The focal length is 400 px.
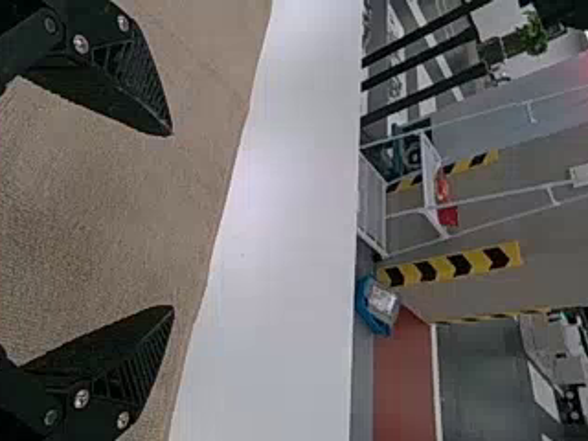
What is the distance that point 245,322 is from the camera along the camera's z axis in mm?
349

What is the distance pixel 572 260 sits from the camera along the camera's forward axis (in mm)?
1848

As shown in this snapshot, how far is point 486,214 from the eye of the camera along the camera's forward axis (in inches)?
82.49

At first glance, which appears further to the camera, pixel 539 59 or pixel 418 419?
pixel 539 59

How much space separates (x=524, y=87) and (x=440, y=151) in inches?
25.71

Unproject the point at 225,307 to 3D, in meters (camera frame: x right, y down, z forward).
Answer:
(-0.057, 0.072, 0.336)

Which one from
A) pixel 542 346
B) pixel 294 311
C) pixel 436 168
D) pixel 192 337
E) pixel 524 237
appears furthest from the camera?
pixel 542 346

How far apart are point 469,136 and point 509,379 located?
3.327 meters

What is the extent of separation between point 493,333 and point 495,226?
9.225ft

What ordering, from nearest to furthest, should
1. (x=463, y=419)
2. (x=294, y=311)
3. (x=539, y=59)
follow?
(x=294, y=311)
(x=463, y=419)
(x=539, y=59)

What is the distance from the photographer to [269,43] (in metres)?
0.498

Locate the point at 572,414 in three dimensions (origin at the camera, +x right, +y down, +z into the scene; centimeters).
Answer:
(540.9, 377.9, 732.0)

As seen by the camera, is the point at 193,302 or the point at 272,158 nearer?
the point at 193,302

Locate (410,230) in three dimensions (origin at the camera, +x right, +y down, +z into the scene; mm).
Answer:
(697, 61, 2339)

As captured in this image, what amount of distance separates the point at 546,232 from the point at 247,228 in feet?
6.337

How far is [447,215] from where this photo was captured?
2038 mm

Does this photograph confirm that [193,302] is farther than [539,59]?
No

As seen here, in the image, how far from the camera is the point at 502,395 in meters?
3.916

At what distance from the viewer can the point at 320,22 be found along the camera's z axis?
0.636 m

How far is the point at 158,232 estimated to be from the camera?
0.298 m

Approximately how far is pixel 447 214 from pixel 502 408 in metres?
2.928

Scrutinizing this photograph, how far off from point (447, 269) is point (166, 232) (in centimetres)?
205.4

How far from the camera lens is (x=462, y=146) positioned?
2419 mm
